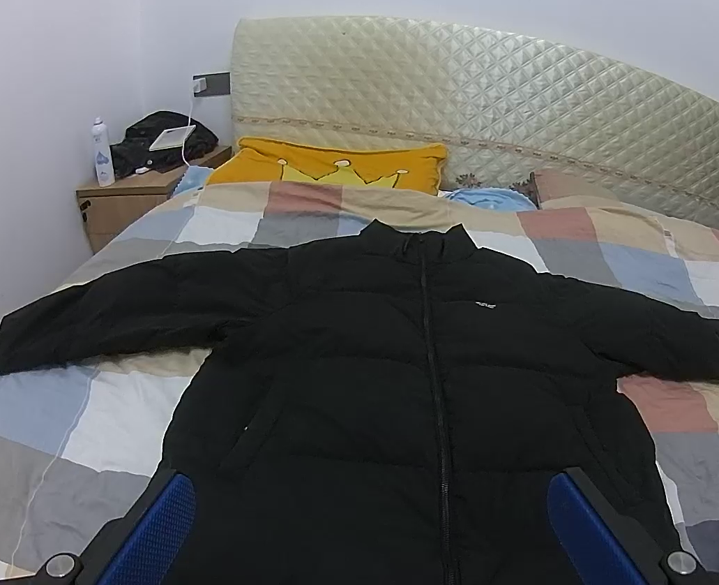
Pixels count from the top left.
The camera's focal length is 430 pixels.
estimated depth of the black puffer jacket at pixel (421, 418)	446 millimetres
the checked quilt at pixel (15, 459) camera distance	388 millimetres
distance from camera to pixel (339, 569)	298 millimetres
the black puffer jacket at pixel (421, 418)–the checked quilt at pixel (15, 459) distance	524 millimetres
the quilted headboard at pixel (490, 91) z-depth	1121 millimetres
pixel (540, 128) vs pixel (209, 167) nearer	pixel (540, 128)
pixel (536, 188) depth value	1137 millimetres
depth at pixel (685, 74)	960 millimetres
